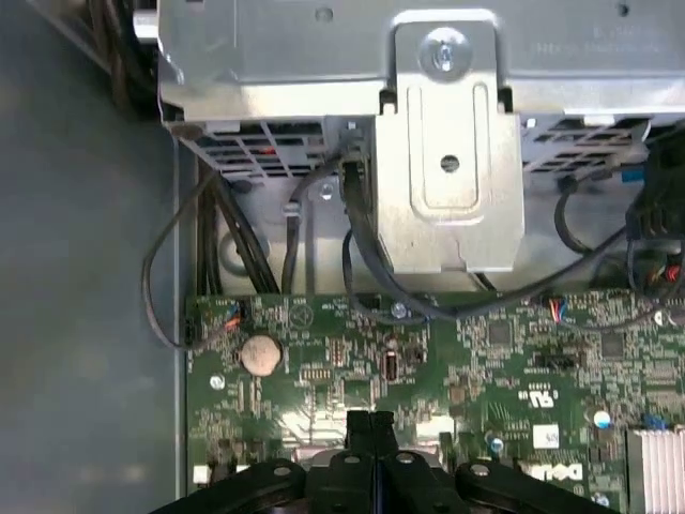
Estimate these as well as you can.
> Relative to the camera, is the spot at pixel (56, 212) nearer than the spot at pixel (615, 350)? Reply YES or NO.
YES
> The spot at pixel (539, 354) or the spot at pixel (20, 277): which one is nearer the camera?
The spot at pixel (20, 277)
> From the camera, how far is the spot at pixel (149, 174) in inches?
7.4 inches
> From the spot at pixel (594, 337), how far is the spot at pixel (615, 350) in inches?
0.5 inches
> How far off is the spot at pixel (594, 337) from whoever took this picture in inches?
8.6 inches
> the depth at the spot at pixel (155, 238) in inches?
7.6 inches
